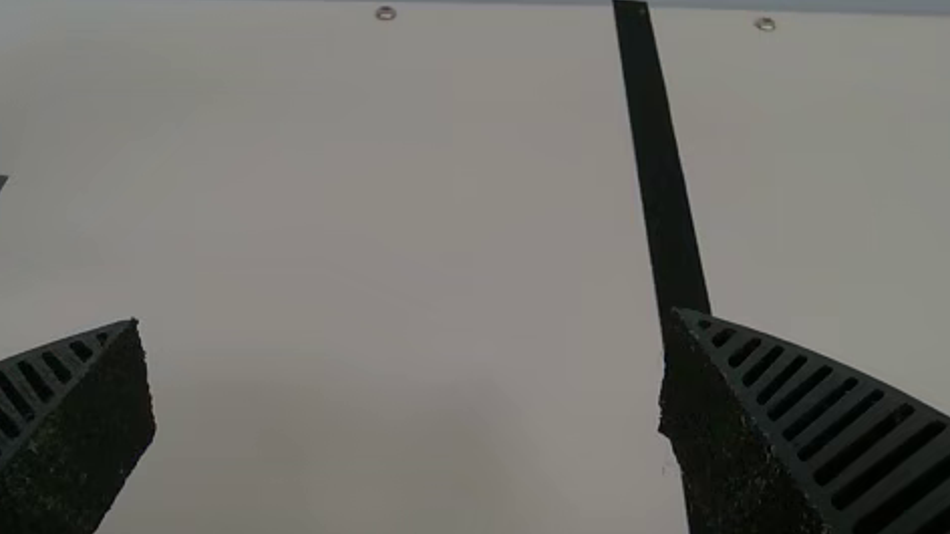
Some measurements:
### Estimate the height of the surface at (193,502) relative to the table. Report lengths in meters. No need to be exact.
0.00

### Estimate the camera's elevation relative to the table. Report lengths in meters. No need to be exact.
0.28

